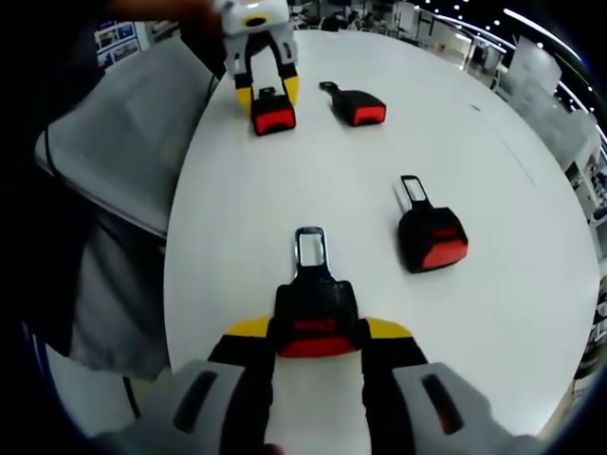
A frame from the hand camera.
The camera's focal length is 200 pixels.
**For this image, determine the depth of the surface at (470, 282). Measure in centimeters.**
13.1 centimeters

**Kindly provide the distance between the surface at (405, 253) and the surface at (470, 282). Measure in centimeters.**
7.4 centimeters

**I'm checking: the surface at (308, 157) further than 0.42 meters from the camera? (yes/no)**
no

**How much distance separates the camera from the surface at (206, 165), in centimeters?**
19.7 centimeters

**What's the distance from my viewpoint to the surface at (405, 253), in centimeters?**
14.2 centimeters

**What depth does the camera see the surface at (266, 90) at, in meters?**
0.270 meters

